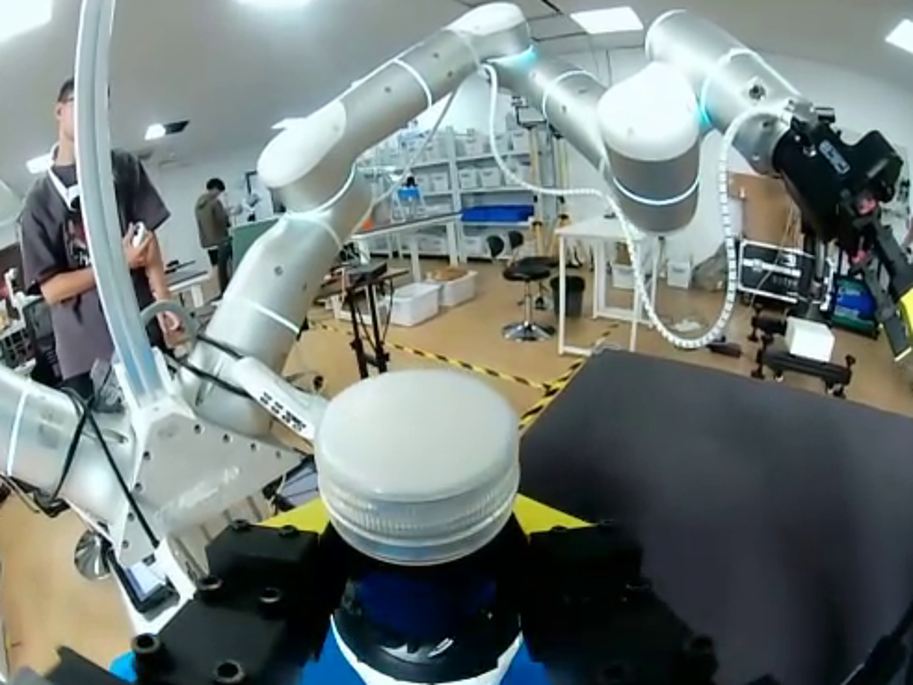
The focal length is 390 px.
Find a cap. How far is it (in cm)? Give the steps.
Position in the image: (415, 445)
Opposite edges: (318, 468), (517, 468)
Size in pixels = 517 - 318 = 199 px
True size ≈ 4.0 cm
Depth = focal length · true size / size in pixels = 390 · 4.0 / 199 = 7.8 cm
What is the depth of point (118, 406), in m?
0.347
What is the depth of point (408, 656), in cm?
7.8
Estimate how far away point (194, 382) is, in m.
0.409
